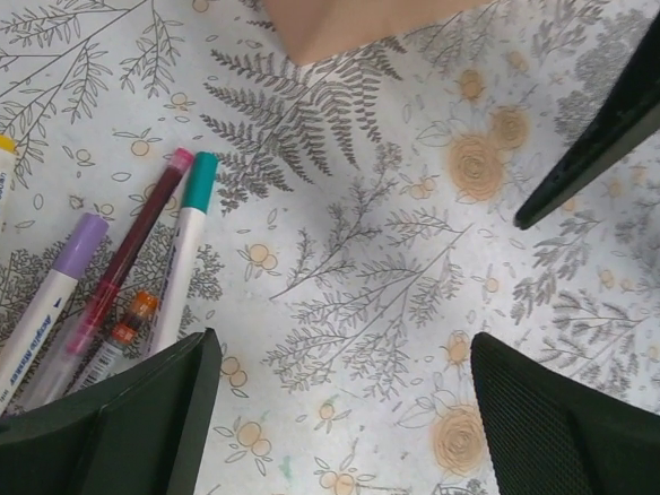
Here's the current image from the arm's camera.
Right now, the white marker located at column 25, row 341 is 15.5 cm from the gripper tips.
